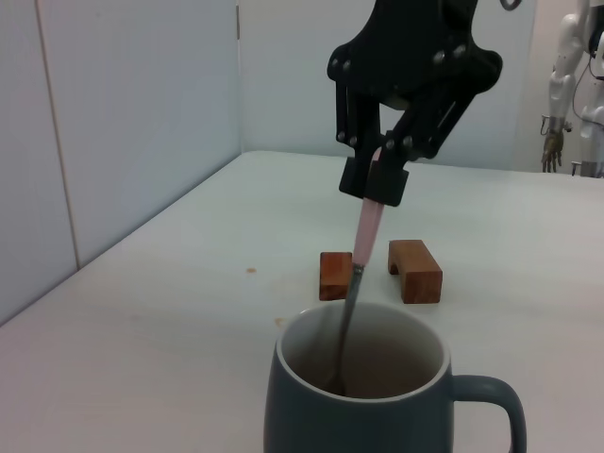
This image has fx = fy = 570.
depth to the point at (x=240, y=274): 20.4 in
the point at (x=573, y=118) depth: 91.3 in
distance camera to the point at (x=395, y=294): 19.0 in
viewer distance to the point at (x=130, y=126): 23.1 in
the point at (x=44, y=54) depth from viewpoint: 18.1 in
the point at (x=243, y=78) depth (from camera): 33.4 in
